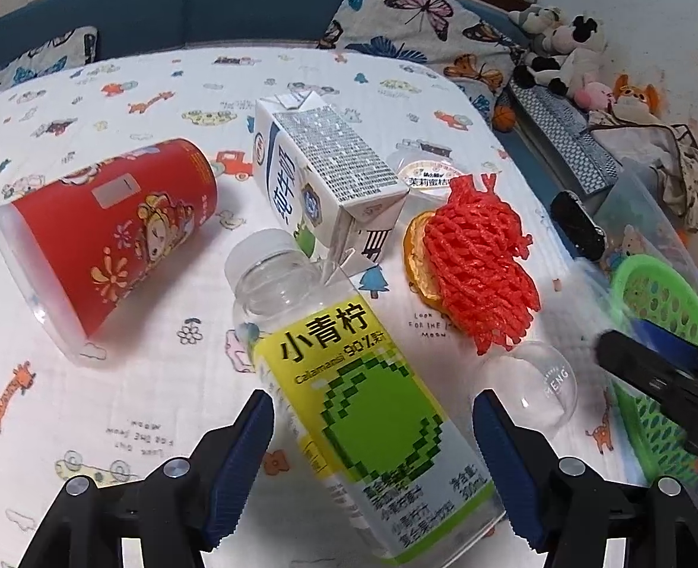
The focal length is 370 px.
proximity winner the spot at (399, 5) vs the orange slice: orange slice
